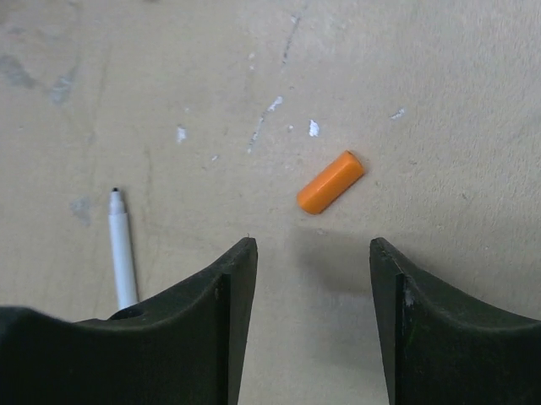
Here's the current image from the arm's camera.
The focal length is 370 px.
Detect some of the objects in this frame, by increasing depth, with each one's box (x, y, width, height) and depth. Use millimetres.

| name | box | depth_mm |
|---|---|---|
| orange cylinder | [297, 151, 67, 63] | 152 |
| white marker pen | [109, 188, 30, 122] | 205 |

